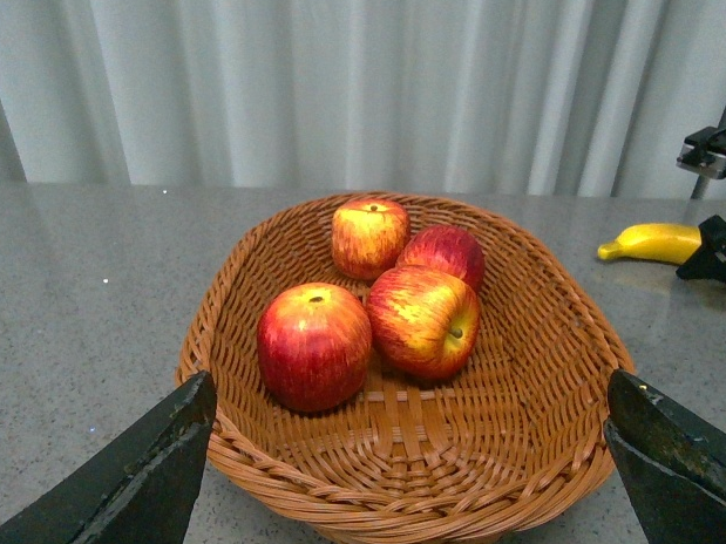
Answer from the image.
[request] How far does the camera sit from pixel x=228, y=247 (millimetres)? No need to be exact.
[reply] 495 mm.
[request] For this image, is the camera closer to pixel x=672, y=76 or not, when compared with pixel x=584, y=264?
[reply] No.
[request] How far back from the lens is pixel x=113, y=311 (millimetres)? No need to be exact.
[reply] 388 mm.
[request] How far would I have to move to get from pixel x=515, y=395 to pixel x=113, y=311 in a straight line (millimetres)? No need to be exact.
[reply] 322 mm.
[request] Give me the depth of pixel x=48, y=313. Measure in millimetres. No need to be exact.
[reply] 383 mm.
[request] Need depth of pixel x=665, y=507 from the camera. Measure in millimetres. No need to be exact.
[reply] 80 mm.
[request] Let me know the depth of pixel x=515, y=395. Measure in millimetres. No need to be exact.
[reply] 289 mm.
